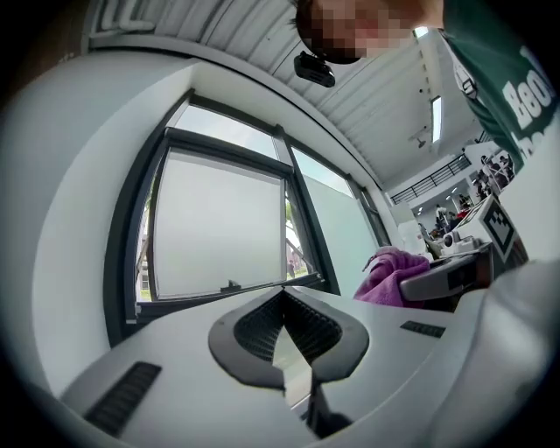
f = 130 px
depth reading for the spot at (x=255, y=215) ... 0.835 m
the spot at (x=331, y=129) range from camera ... 1.466 m
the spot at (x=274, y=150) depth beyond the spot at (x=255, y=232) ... 0.354 m
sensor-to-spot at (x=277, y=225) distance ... 0.925 m
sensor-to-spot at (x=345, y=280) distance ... 0.988 m
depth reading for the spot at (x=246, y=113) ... 1.038 m
